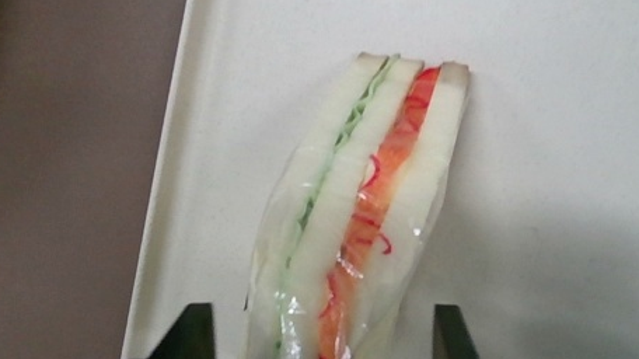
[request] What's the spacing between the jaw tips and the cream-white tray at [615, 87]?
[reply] approx. 14.0 cm
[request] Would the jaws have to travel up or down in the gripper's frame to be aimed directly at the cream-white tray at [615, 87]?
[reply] up
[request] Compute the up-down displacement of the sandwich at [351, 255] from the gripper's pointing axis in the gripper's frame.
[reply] up: 2.2 cm
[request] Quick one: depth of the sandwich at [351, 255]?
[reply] approx. 15.9 cm
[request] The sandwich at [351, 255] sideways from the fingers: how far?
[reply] right: 0.8 cm
